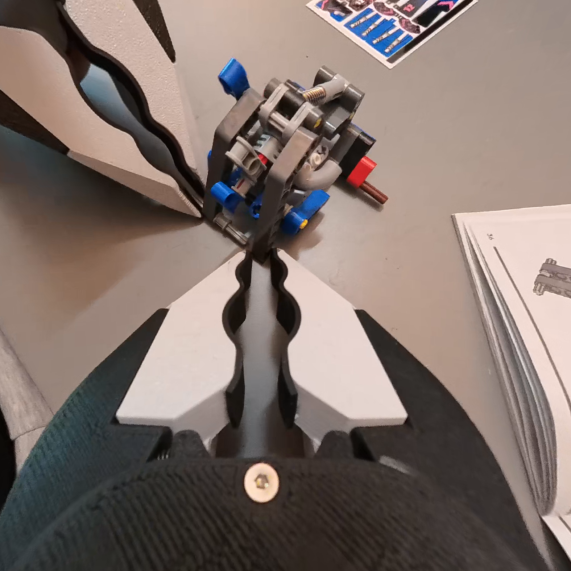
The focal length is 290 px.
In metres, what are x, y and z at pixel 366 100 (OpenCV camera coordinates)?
(0.049, -0.115, 0.183)

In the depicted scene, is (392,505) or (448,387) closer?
(392,505)

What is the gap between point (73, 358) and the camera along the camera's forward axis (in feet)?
0.452

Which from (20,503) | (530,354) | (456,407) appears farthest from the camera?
(530,354)

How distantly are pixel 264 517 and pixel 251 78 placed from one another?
8.67 inches

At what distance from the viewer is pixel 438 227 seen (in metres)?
0.164

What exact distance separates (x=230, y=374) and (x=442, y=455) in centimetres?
4.7

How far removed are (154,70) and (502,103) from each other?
197mm

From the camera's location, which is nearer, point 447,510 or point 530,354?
point 447,510

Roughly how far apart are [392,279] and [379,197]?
0.044m

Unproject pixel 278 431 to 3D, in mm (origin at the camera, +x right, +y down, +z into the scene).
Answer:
(-4, 66, 135)

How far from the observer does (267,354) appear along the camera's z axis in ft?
0.470

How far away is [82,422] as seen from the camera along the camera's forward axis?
2.33 inches

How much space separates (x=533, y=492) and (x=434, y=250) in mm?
111

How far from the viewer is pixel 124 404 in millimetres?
63

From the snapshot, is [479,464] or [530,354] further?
[530,354]

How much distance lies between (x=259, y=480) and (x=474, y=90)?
0.236 m

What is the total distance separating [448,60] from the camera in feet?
0.632

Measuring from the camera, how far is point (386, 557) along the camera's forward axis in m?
0.044

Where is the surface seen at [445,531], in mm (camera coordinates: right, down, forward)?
(24, 37, 48)

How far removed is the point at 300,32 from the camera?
0.641 feet

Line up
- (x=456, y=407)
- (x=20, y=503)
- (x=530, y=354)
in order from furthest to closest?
(x=530, y=354), (x=456, y=407), (x=20, y=503)

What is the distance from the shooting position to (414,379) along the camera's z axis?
7.6 cm
